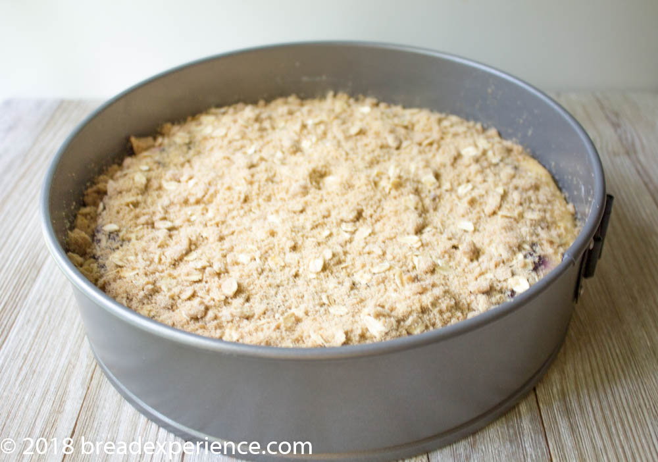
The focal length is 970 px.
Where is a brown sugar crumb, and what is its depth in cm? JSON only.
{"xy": [320, 224], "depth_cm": 47.9}
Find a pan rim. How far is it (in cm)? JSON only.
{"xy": [343, 349], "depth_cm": 37.3}
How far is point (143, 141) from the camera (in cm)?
54.3
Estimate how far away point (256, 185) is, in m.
0.502
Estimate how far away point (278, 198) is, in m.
0.497
